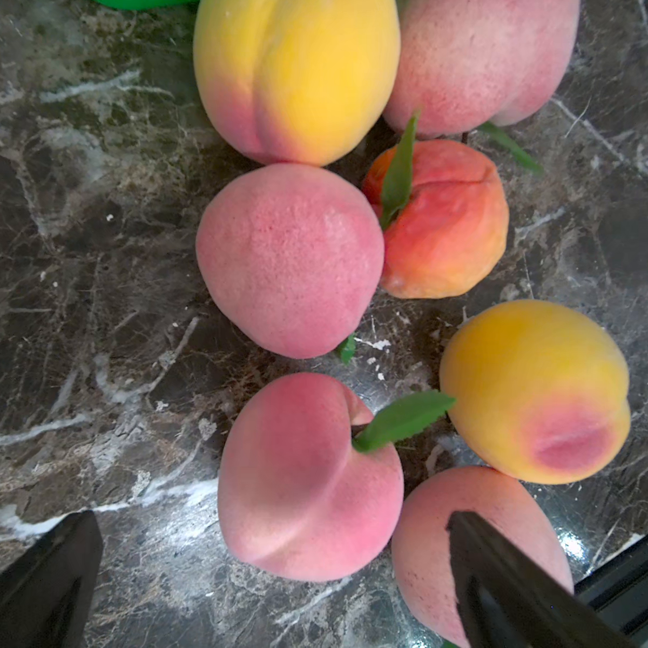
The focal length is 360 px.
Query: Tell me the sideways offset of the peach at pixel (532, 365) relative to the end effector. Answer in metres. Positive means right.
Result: +0.110
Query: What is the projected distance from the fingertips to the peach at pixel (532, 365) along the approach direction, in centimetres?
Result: 6.7
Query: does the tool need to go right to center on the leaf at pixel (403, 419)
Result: Yes.
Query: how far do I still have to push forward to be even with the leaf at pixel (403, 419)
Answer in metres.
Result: 0.043
